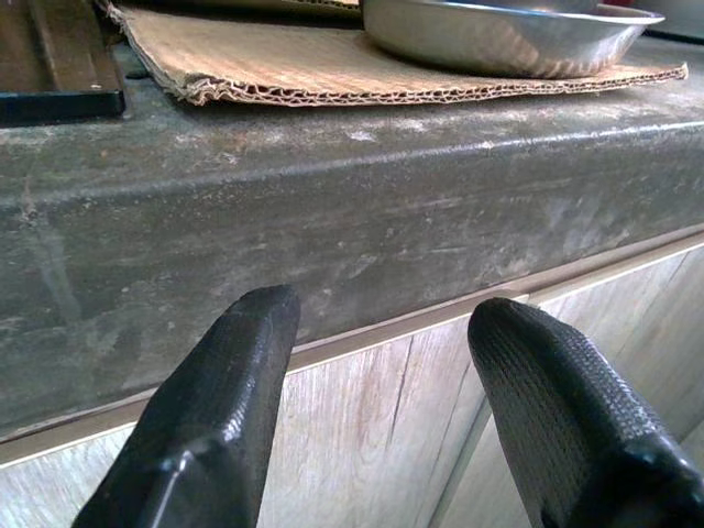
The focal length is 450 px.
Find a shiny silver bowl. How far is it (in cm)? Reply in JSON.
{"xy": [465, 37], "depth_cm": 20.2}
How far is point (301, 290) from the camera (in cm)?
16.0
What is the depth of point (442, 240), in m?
0.18
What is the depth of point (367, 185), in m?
0.14
